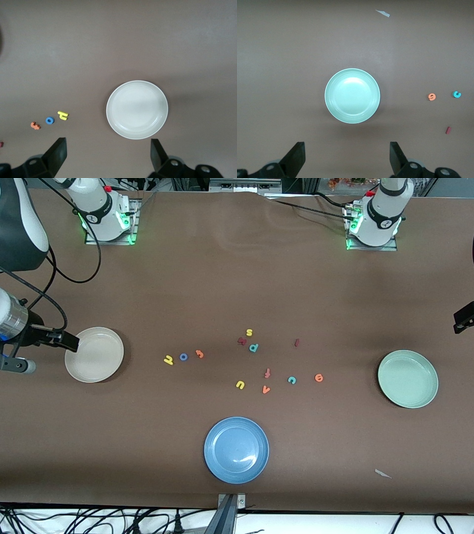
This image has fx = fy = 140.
Should the hand be moved left or right to match up with the beige plate at (137,109)? Answer in JSON.

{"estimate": "right"}

Robot self-check: advance 0.14 m in gripper direction; still short of the beige plate at (137,109)? Answer in JSON.

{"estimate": true}

